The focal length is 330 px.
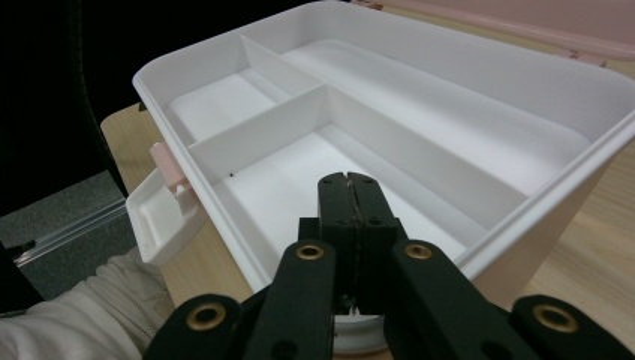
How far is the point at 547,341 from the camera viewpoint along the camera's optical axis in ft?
0.16

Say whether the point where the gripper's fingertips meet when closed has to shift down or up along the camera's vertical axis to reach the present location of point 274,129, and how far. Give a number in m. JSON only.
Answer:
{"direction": "up", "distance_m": 0.031}

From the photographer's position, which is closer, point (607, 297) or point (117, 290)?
point (607, 297)

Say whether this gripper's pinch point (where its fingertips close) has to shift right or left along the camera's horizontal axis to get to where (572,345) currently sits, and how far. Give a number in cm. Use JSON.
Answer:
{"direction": "right", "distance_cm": 2.8}

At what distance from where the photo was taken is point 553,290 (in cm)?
19.7

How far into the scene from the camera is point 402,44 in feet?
0.69

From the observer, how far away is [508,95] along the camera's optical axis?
0.553 ft

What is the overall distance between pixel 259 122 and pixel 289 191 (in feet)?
0.12

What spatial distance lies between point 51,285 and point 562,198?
1.34 metres

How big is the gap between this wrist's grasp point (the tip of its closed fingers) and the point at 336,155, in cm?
5.4

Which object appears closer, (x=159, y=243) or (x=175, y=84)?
(x=159, y=243)

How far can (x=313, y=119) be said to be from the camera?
0.563ft

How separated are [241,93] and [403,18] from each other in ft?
0.37

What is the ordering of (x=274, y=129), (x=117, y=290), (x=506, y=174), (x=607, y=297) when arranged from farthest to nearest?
(x=117, y=290) → (x=607, y=297) → (x=274, y=129) → (x=506, y=174)

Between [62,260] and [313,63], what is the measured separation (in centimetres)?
126.1

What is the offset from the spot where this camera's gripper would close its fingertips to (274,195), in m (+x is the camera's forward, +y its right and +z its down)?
(0.030, -0.027, 0.000)

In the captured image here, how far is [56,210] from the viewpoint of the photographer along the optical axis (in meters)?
1.28

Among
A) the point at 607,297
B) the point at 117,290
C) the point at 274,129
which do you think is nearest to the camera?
the point at 274,129

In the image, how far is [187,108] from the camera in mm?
210

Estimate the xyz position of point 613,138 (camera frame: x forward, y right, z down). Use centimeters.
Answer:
(9.9, 9.1, -1.3)

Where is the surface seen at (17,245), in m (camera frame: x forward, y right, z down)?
(1.164, -1.078, 0.236)

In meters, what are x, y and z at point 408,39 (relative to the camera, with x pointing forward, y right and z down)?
(0.204, 0.057, -0.088)

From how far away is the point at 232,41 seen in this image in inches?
8.86

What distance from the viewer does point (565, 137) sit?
149 millimetres

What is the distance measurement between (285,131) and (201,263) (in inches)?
5.50

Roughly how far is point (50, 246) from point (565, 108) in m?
1.47
